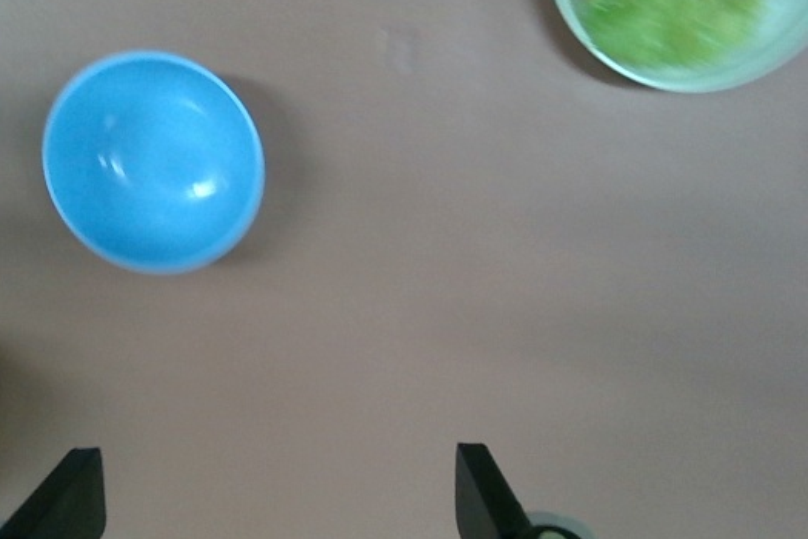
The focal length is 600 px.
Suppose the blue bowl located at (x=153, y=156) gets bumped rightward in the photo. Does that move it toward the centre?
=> yes
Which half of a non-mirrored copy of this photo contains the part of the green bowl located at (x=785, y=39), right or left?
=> right
